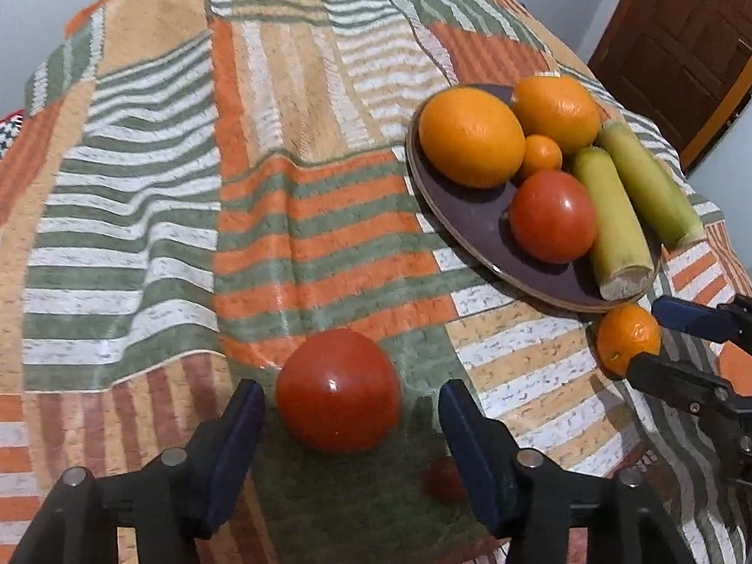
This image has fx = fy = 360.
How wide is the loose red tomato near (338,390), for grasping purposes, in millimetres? 45 millimetres
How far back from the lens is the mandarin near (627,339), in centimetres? 13.7 centimetres
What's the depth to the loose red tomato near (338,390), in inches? 4.6 inches
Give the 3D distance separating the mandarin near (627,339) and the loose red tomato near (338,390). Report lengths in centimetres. 13.9 centimetres
